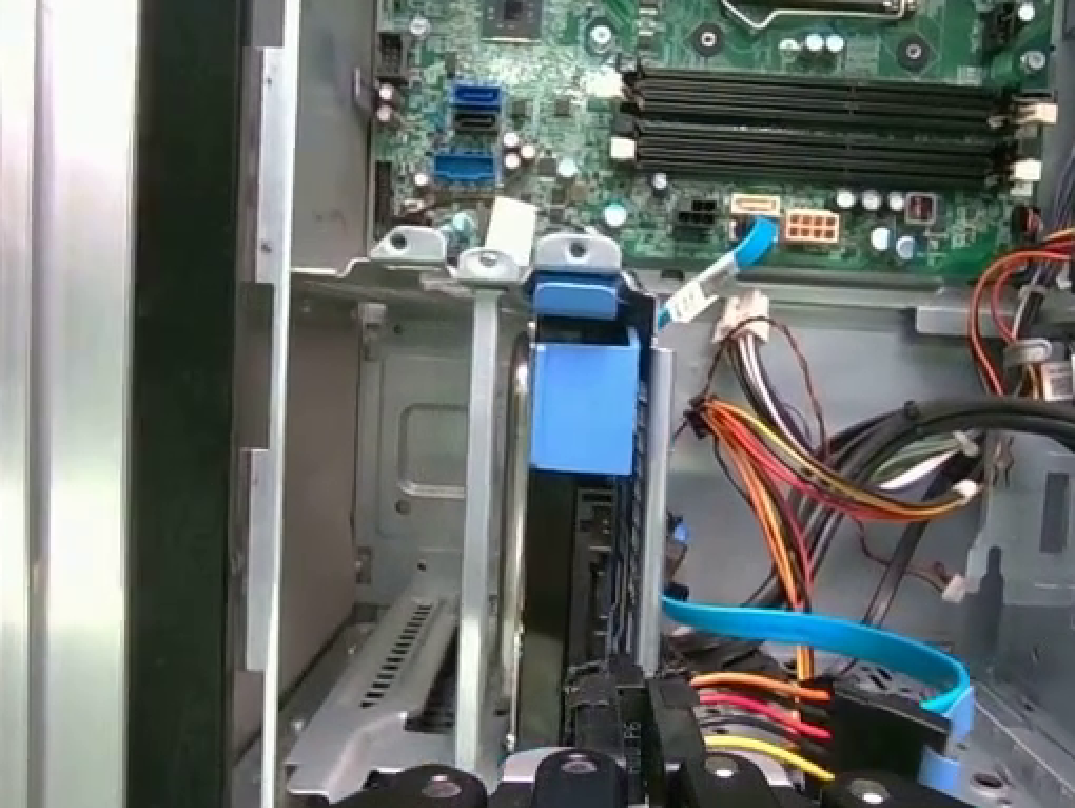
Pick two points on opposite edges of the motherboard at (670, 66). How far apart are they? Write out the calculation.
True size ≈ 24.4 cm
Opposite edges: (375, 56), (1049, 80)
Size in pixels = sqrt((1049 - 375)^2 + (80 - 56)^2) = 674 px
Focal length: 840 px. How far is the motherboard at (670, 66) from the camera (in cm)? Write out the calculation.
Depth = focal length * true size / size in pixels = 840 * 24.4 / 674 = 30.4 cm
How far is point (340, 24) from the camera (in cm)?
26.7
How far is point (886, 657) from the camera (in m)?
0.195
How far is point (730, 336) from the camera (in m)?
0.306
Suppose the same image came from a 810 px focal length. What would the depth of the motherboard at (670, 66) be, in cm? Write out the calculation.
Depth = focal length * true size / size in pixels = 810 * 24.4 / 674 = 29.3 cm
